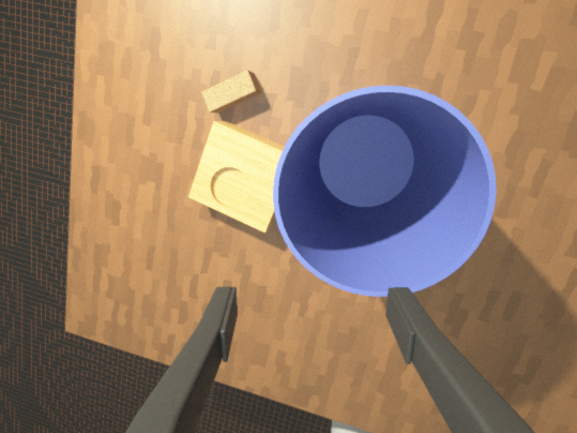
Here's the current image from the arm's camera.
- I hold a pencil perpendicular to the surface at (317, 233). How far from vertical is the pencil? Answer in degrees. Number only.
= 88
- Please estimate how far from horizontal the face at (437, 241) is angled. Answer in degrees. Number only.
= 89
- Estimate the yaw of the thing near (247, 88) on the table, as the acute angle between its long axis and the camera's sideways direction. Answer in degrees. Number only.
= 22
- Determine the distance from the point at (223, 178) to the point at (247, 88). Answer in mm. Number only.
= 102
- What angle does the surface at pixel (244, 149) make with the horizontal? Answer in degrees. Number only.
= 0
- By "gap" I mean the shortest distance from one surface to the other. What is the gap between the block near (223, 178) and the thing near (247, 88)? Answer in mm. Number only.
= 12
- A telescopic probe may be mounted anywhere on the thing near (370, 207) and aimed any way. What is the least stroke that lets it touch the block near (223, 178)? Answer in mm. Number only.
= 15
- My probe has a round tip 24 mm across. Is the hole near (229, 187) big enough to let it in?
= yes
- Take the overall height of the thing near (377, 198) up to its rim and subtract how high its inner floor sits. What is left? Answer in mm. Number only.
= 197
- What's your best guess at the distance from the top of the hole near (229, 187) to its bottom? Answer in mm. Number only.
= 6
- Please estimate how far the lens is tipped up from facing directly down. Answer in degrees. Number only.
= 18
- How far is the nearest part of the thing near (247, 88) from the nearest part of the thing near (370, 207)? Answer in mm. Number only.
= 85
